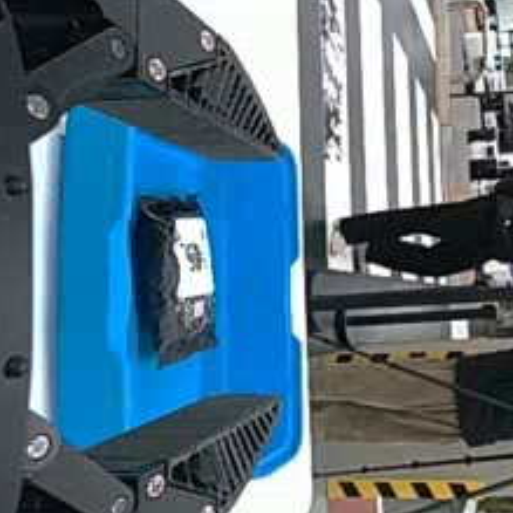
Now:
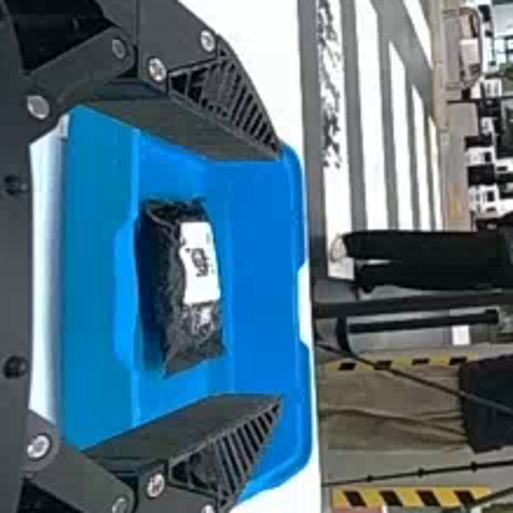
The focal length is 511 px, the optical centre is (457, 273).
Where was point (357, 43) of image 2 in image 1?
[360, 34]
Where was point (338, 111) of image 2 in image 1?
[340, 103]
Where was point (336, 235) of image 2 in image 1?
[335, 227]
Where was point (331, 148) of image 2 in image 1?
[332, 141]
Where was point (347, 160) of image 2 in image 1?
[349, 152]
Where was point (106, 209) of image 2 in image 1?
[102, 206]
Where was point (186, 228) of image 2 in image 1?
[180, 223]
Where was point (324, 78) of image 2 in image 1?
[326, 70]
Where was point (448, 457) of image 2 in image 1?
[442, 450]
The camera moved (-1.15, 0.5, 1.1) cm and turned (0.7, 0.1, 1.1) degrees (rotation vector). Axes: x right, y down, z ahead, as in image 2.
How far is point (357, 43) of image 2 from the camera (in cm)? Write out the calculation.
Same point in image 1: (360, 34)
Lens distortion: small
Without the rotation = (360, 34) rotated by (-0.7, -0.1, -1.1) degrees = (355, 43)
Disparity in x = 355 - 357 = -2 px, too small to triangulate
Estimated depth: about 363.4 cm
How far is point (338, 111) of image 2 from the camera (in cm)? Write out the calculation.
Same point in image 1: (340, 103)
Lens distortion: small
Without the rotation = (340, 103) rotated by (-0.7, -0.1, -1.1) degrees = (336, 112)
Disparity in x = 336 - 338 = -2 px, too small to triangulate
Estimated depth: about 314.7 cm
